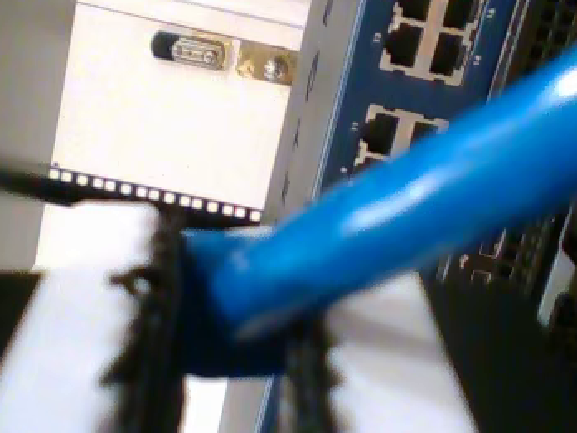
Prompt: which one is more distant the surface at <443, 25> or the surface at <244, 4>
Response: The surface at <244, 4>

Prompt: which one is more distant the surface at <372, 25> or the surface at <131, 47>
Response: The surface at <131, 47>

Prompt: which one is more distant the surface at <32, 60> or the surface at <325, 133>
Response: The surface at <32, 60>

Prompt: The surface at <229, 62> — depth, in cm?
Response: 286.1 centimeters

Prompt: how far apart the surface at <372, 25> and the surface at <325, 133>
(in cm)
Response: 3.7 centimeters

